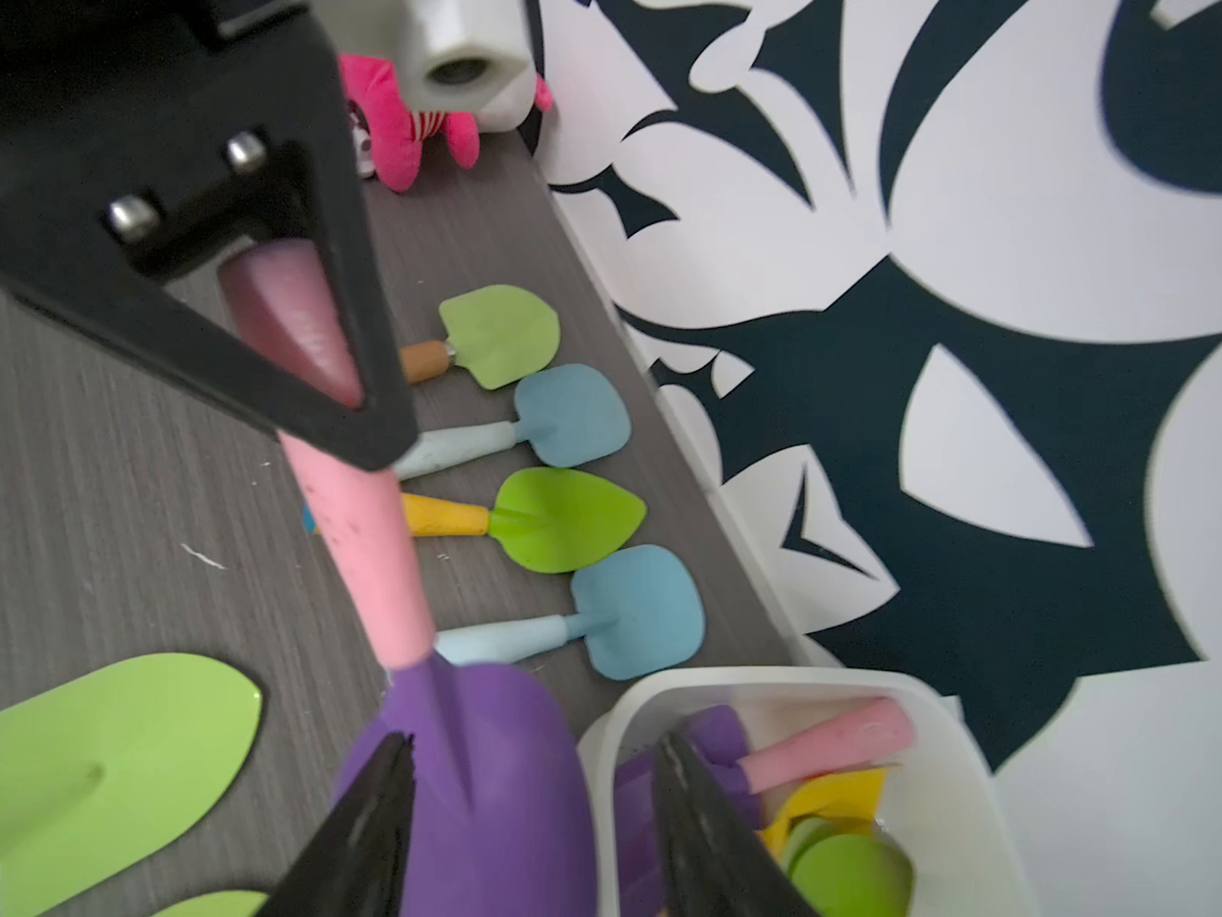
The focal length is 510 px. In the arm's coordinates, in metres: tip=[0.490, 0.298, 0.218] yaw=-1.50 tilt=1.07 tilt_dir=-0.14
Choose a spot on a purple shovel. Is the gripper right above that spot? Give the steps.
Purple shovel: at (470, 785)
Spot straight below the gripper: (463, 773)
Gap right in the image ≈ 0.003 m
Gap up in the image ≈ -0.002 m
Image right, in the arm's axes = (cos(yaw), sin(yaw)) = (cos(-1.50), sin(-1.50)) = (0.071, -0.997)
Image up, in the arm's axes = (-sin(yaw), cos(yaw)) = (0.997, 0.071)
Move = gap right × image right + gap up × image up = 0.003 × (0.071, -0.997) + (-0.002) × (0.997, 0.071) = (-0.002, -0.003) m
Target = tip + move = (0.490, 0.298) + (-0.002, -0.003) = (0.488, 0.295) m
Length of the move = √((-0.002)² + (-0.003)²) = 0.004 m
Lined up (within 0.02 m)? 0.004 < 0.02, so yes
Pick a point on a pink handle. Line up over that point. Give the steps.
Pink handle: at (871, 733)
Spot straight below the gripper: (463, 773)
Gap right in the image ≈ 0.246 m
Gap up in the image ≈ 0.029 m
Image right, in the arm's axes = (cos(yaw), sin(yaw)) = (cos(-1.50), sin(-1.50)) = (0.071, -0.997)
Image up, in the arm's axes = (-sin(yaw), cos(yaw)) = (0.997, 0.071)
Move = gap right × image right + gap up × image up = 0.246 × (0.071, -0.997) + 0.029 × (0.997, 0.071) = (0.046, -0.243) m
Target = tip + move = (0.490, 0.298) + (0.046, -0.243) = (0.536, 0.055) m
Length of the move = √(0.046² + (-0.243)²) = 0.247 m
Already lined up (within 0.02 m)? 0.247 ≥ 0.02, so no
